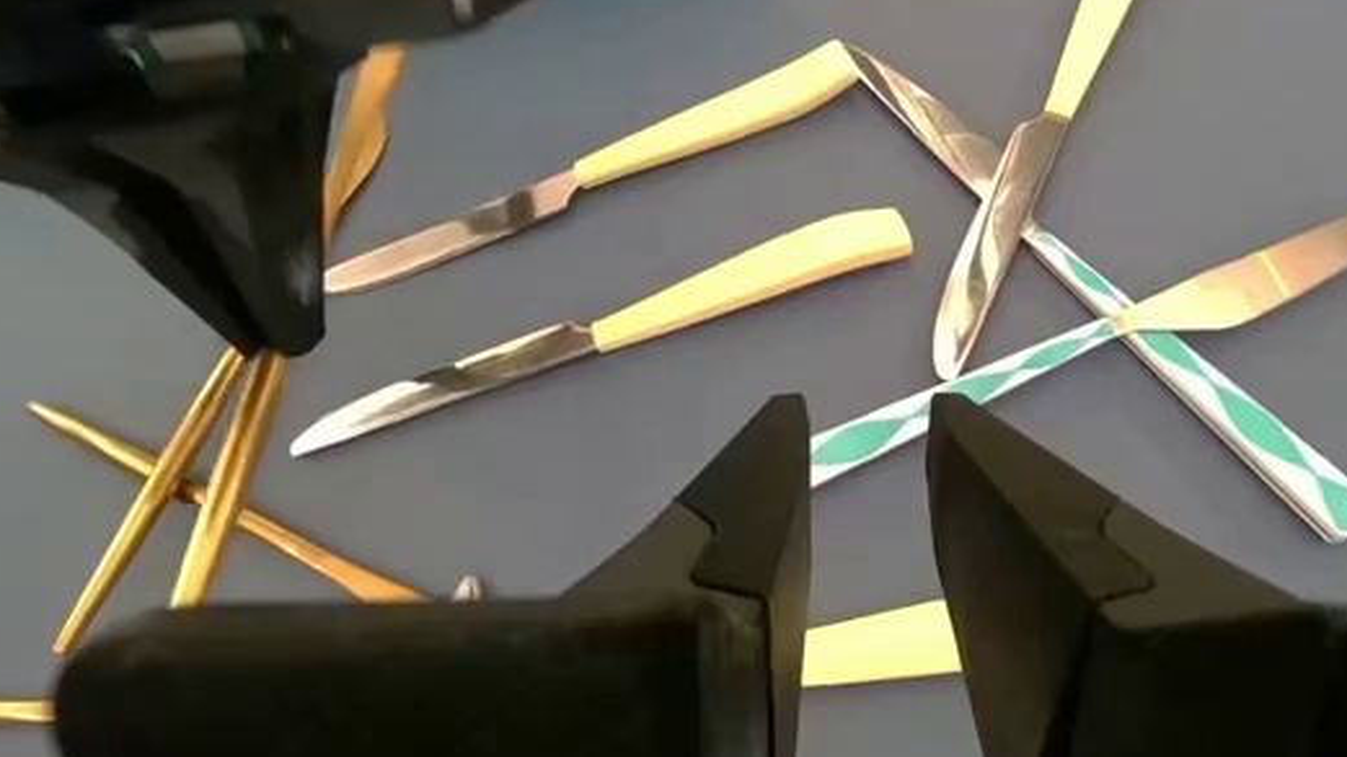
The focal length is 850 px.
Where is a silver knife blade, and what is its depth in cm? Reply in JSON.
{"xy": [559, 344], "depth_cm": 28.1}
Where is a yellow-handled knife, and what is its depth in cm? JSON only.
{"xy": [851, 241], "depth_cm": 27.7}
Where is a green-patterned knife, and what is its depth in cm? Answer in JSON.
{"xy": [1265, 280], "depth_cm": 25.7}
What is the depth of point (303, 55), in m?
0.163
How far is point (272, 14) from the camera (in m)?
0.156
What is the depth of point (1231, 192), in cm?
27.9
